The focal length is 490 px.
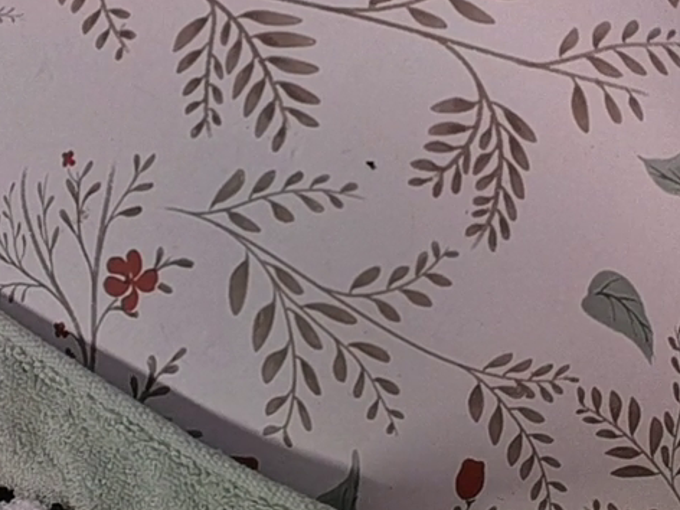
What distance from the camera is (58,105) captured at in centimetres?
10.1

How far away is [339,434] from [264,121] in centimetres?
6.6

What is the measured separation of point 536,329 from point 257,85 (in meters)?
0.076

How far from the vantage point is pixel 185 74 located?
0.323 ft

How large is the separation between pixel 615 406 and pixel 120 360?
4.31 inches

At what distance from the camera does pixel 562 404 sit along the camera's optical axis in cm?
9.2

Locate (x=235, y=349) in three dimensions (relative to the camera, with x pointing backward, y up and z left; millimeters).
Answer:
(-98, -19, 21)

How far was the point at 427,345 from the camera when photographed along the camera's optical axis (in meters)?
0.095

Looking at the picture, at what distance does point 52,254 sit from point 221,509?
7.0 cm

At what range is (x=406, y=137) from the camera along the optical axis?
95 mm

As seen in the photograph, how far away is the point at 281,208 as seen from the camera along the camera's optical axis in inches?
3.81

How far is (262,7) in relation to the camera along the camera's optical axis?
0.097 metres

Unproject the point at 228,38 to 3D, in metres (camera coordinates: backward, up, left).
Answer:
(-0.098, 0.047, 0.024)

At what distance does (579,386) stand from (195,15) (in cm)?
11.6

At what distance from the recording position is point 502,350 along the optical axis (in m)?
0.093

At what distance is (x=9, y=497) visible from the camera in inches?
3.87

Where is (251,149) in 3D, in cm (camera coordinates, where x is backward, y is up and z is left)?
(-9.7, 2.2, 1.8)

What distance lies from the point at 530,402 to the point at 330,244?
0.172 feet
